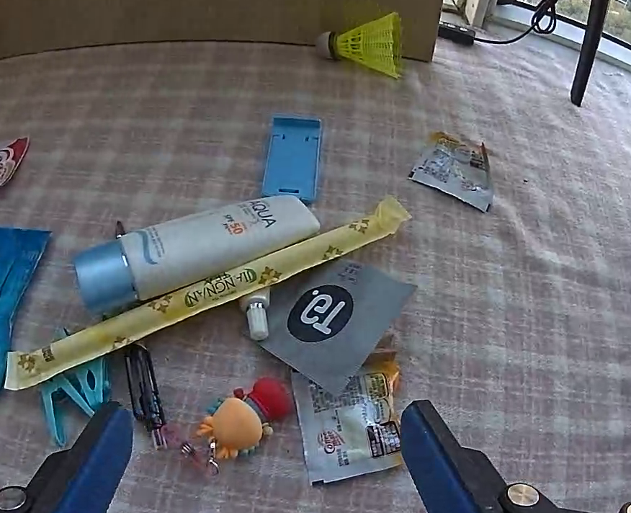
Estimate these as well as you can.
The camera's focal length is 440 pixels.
The orange keychain toy at pixel (x=242, y=421) is it farther from camera than the white sunscreen tube at pixel (x=202, y=250)? Nope
The grey packet at pixel (x=338, y=321) is it farther from camera than the blue phone stand at pixel (x=291, y=155)? Nope
The long yellow sachet at pixel (x=209, y=292) is it farther from camera than the yellow shuttlecock at pixel (x=368, y=43)? Nope
The checked worktop at pixel (x=525, y=303) is it farther from camera than the crumpled snack wrapper at pixel (x=356, y=425)? Yep
Pixel (x=521, y=87) is it farther from camera than pixel (x=439, y=315)? Yep
